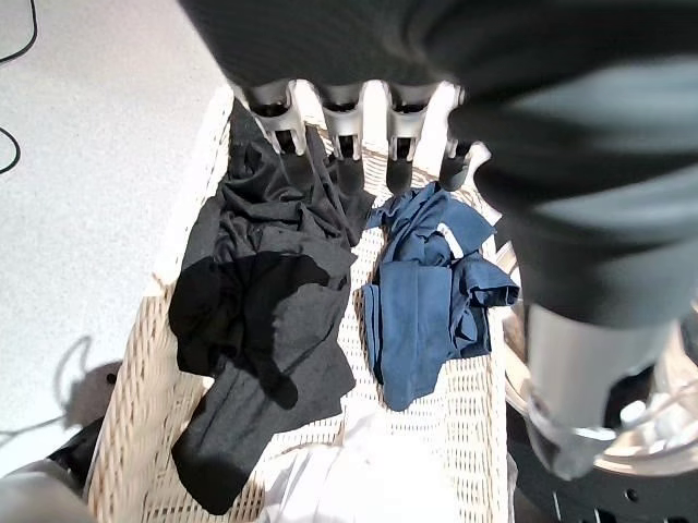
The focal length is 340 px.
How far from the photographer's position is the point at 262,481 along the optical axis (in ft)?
1.00

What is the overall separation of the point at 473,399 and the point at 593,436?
1.077 feet

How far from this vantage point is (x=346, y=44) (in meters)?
0.07

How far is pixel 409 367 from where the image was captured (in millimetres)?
355

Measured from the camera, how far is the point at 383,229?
0.43 m

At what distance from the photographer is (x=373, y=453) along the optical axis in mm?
335

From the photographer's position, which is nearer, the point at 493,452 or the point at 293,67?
the point at 293,67

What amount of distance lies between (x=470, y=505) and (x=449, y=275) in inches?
9.49

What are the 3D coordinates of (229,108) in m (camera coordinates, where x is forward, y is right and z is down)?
(0.340, -0.126, -0.172)

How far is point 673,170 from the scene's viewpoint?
49 mm

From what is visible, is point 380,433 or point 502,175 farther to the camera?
point 380,433

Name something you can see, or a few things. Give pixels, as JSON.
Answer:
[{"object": "basket", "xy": [165, 316]}]

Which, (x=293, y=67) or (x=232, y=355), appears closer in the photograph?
(x=293, y=67)

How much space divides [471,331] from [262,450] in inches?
9.64

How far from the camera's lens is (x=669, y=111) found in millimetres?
44

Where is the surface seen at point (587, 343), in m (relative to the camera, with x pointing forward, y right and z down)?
(0.073, 0.049, 0.013)

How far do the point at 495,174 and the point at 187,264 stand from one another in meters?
0.28

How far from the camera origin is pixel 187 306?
10.82 inches
